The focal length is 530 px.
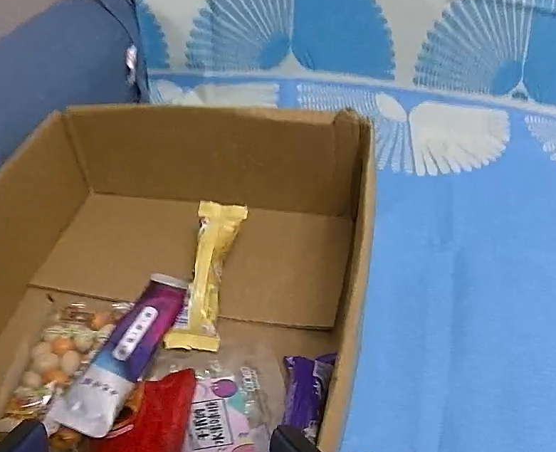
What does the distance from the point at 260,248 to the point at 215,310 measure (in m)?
0.083

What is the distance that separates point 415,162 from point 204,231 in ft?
0.921

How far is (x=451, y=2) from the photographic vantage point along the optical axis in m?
0.589

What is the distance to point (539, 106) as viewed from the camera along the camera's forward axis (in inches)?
24.50

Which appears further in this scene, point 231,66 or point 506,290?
point 231,66

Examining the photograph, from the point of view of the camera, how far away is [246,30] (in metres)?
0.655

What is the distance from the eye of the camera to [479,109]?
24.98 inches

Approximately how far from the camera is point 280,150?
0.439m

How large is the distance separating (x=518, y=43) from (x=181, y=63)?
17.22 inches

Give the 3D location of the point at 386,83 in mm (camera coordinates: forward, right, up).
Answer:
(659, 144, 182)

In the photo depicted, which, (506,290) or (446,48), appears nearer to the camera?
(506,290)

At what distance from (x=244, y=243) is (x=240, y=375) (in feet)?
0.455

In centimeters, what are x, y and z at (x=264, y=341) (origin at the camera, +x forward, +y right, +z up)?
(37.0, -0.9, -8.0)

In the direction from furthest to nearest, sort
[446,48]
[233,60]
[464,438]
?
[233,60]
[446,48]
[464,438]

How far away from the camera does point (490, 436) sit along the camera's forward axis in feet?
1.088

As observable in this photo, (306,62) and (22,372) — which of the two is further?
(306,62)

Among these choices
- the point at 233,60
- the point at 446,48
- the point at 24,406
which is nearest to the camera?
the point at 24,406

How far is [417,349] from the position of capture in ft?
1.289

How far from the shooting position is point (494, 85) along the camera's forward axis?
0.626 metres

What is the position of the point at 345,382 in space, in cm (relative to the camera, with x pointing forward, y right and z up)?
(23.4, 3.2, -6.9)

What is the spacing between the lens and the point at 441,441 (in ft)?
1.088

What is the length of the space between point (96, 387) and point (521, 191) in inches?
18.01

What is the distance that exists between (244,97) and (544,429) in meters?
0.518
